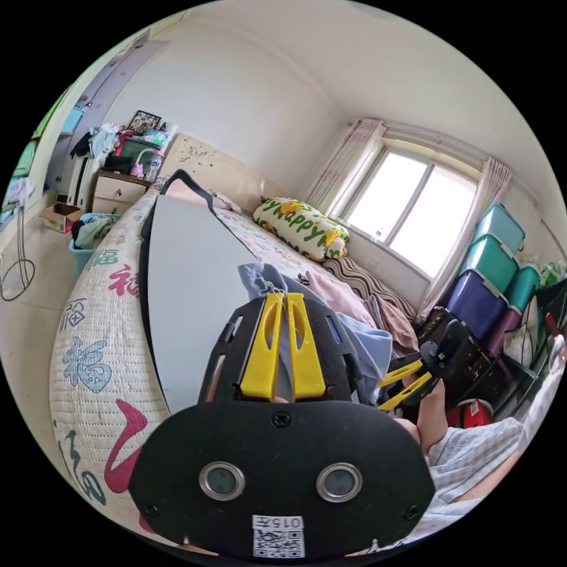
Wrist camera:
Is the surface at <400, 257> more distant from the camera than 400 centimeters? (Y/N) N
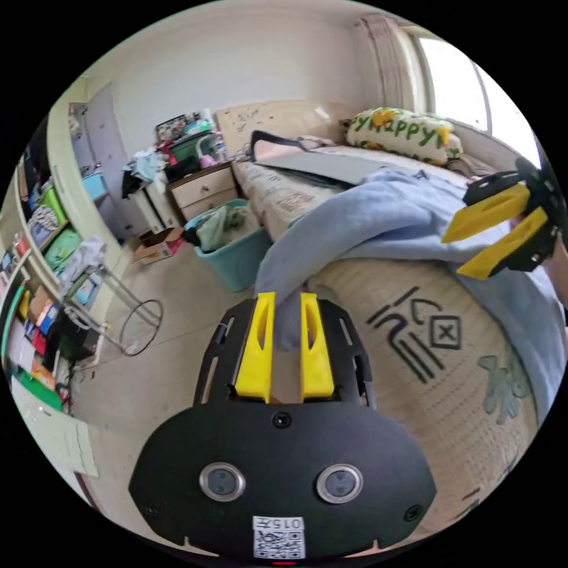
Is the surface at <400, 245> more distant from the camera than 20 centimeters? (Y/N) N
